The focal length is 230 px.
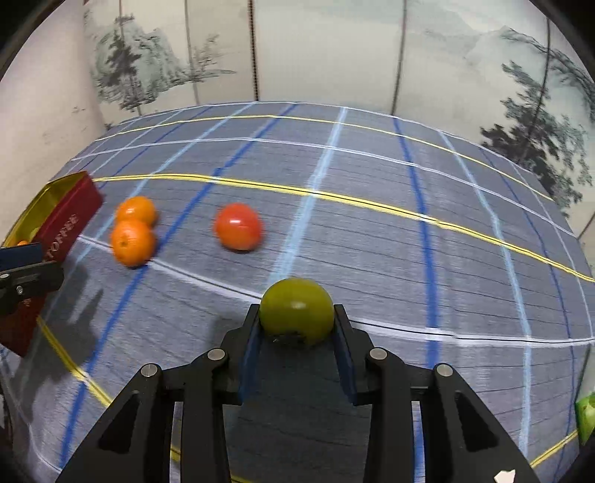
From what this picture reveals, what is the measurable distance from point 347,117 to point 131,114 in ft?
5.003

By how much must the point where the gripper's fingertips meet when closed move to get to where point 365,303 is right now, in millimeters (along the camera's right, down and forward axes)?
(42, -5, 5)

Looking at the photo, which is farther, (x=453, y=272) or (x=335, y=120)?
(x=335, y=120)

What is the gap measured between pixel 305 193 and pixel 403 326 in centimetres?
13.9

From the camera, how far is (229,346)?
82mm

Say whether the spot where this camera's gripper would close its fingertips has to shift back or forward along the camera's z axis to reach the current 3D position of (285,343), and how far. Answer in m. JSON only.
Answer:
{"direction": "back", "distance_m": 0.027}

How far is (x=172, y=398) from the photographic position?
0.062 meters

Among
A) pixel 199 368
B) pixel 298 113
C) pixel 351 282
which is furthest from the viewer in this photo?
pixel 298 113

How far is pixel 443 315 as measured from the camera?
125mm

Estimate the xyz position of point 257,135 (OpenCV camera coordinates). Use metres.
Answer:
(-0.055, -0.168, 0.296)

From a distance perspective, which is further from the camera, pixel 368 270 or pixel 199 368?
pixel 368 270

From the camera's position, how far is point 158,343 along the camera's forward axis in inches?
4.55

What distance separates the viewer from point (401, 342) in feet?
0.382

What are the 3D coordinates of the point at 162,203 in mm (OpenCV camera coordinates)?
(-136, -49, 201)

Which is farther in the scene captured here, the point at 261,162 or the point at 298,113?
the point at 298,113

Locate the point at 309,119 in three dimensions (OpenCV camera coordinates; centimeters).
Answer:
(2.4, -22.7, 34.2)

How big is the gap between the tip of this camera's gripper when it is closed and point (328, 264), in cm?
4.3

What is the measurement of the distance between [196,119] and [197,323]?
1.426ft

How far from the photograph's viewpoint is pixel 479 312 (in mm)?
123

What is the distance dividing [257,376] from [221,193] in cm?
16.5

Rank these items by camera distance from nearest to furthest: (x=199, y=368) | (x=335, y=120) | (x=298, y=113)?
(x=199, y=368), (x=335, y=120), (x=298, y=113)

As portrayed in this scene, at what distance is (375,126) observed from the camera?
1.089 ft

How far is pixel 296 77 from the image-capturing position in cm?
62.3

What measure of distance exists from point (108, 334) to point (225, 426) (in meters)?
0.105

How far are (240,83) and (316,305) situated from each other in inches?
37.43

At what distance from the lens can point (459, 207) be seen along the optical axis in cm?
19.7

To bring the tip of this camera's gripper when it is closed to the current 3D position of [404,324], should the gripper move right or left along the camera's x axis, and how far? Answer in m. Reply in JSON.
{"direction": "right", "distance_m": 0.066}
